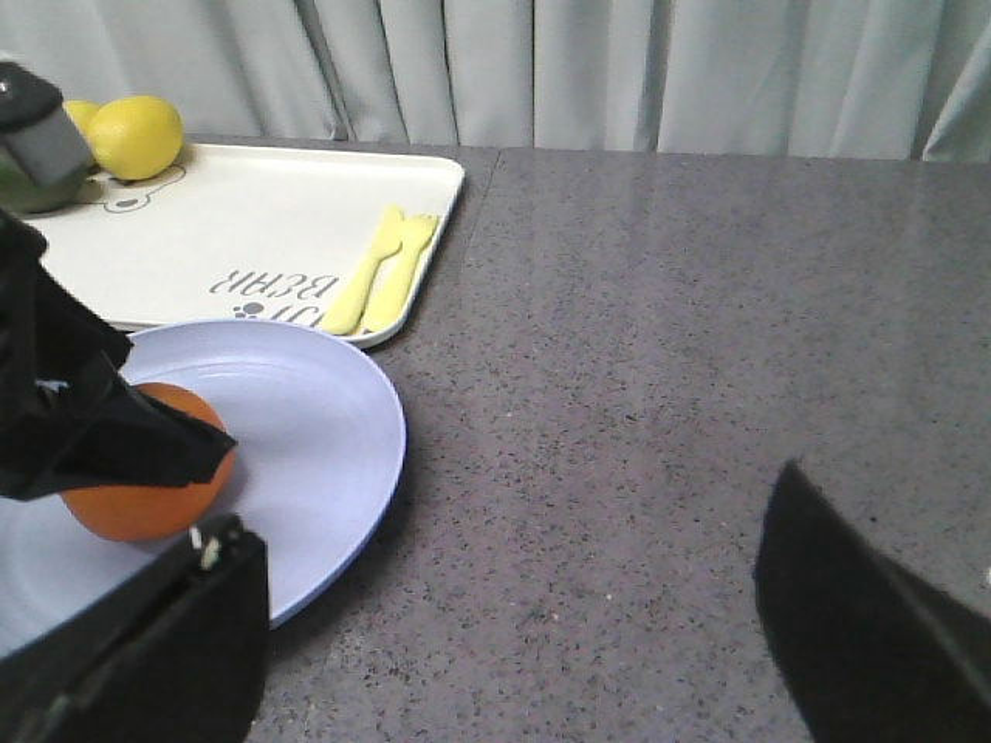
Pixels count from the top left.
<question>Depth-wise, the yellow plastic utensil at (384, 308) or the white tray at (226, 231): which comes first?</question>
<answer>the yellow plastic utensil</answer>
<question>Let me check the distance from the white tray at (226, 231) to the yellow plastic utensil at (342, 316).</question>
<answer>16.2 cm</answer>
